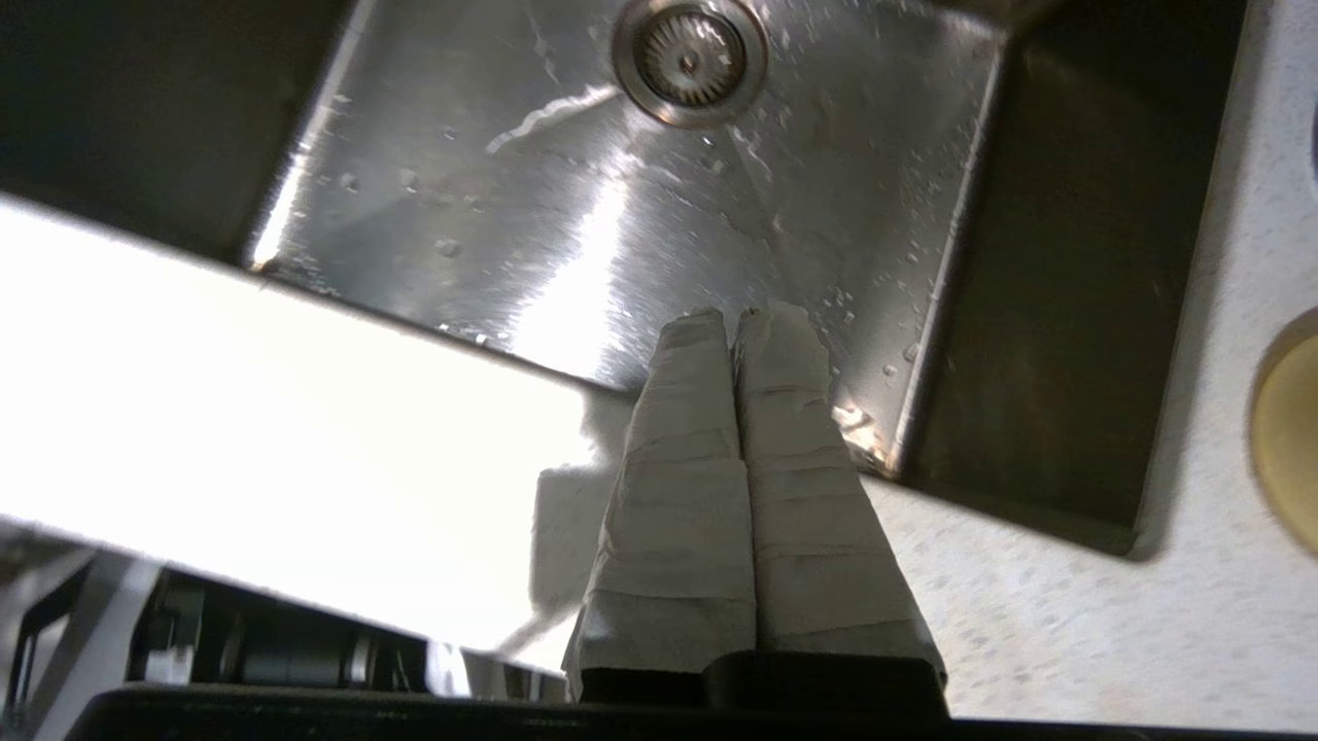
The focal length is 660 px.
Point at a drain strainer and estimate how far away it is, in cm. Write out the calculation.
Pixel: (688, 44)
Endpoints: (615, 63), (764, 63)
Size in the image = 764 - 615 = 149 px
True size ≈ 11.3 cm
Distance from the camera = focal length · true size / size in the image = 660 · 11.3 / 149 = 50.1 cm
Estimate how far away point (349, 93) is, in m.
0.475
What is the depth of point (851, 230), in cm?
49.0
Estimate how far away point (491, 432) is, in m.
0.241
